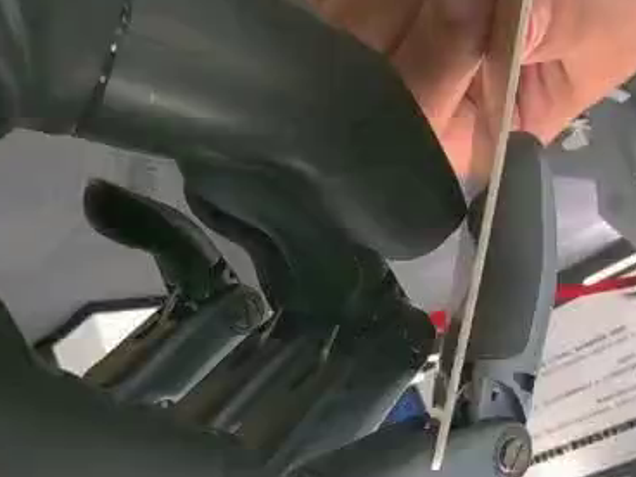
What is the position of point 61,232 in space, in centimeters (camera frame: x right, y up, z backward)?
(-84.5, 1.4, -275.3)

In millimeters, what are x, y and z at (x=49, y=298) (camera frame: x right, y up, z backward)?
(-1046, -246, -3240)

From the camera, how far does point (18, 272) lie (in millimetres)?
2923

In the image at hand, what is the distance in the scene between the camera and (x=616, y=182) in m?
3.20

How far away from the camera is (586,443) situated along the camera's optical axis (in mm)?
7045

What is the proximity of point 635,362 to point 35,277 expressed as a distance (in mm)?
5680

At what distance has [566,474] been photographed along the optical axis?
7147mm

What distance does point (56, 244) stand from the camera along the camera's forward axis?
2.83 meters

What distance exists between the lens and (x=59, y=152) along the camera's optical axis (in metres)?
2.30

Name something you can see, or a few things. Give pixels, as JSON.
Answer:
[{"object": "card", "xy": [489, 165]}]

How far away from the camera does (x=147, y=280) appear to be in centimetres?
342.4

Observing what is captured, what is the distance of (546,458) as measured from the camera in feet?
23.91

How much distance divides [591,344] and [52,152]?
604.2 centimetres
